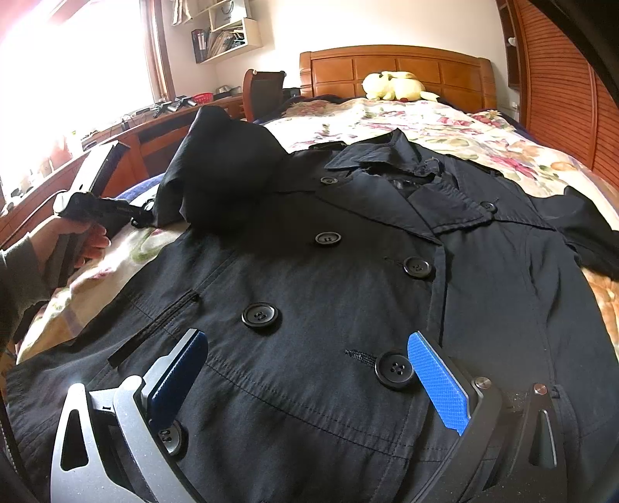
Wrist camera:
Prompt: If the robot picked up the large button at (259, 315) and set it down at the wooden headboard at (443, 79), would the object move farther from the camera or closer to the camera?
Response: Farther

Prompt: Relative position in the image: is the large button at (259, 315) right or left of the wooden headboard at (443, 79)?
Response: Left

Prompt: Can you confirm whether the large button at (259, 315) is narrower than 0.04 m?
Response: Yes

